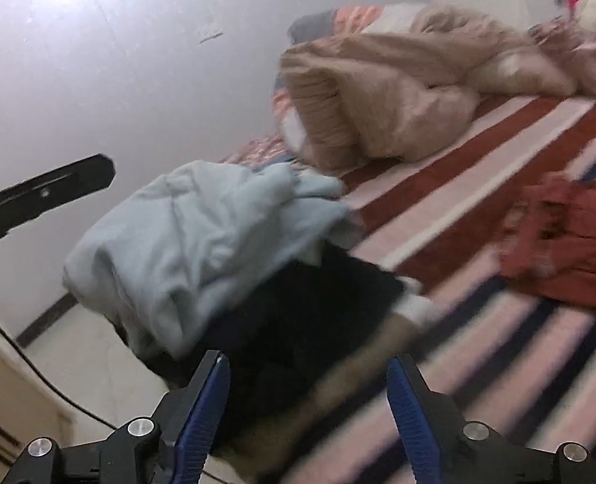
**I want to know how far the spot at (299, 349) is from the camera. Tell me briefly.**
Roughly 28.5 cm from the viewpoint.

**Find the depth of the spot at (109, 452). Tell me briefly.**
Looks like 6.5 cm.

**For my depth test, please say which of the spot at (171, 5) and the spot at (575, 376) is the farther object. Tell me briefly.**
The spot at (171, 5).

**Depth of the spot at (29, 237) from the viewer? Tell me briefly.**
Close to 164.5 cm.

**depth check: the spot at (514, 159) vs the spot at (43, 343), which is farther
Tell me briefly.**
The spot at (43, 343) is the farther one.

